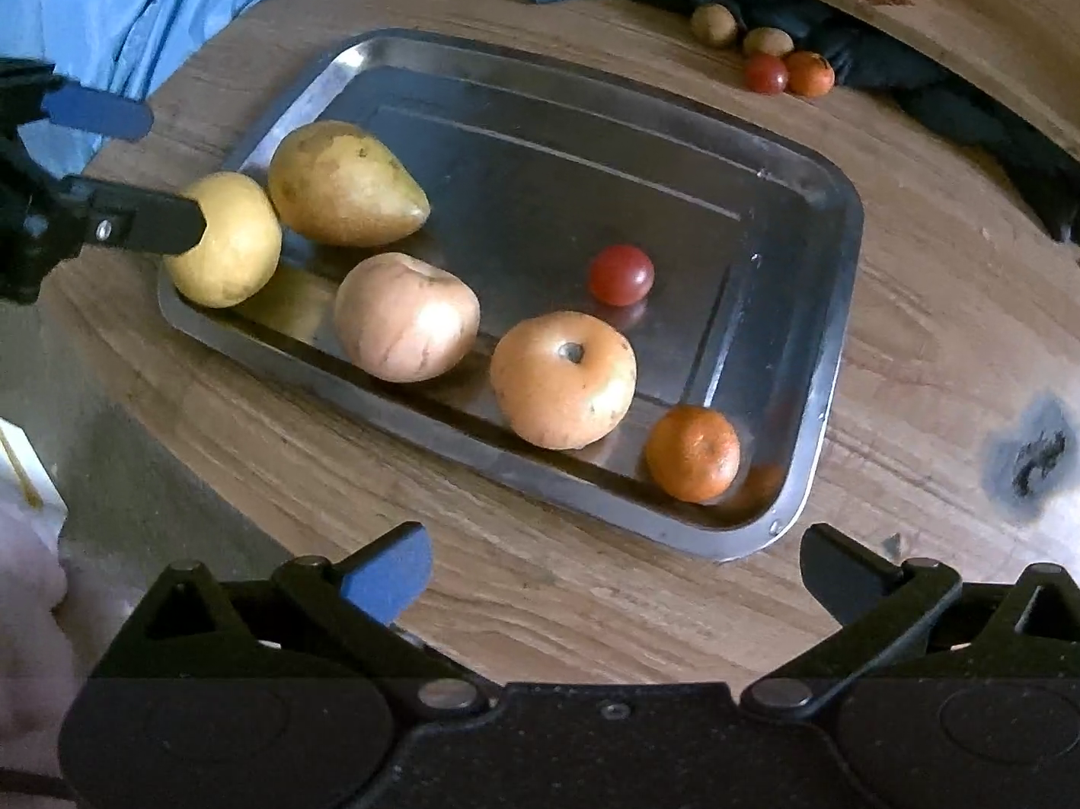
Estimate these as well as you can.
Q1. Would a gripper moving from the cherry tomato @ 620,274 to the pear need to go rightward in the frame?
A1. No.

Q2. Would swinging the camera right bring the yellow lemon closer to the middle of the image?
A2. No.

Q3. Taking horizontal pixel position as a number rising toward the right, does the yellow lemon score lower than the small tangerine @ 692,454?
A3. Yes.

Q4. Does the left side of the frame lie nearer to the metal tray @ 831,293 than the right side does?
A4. No.

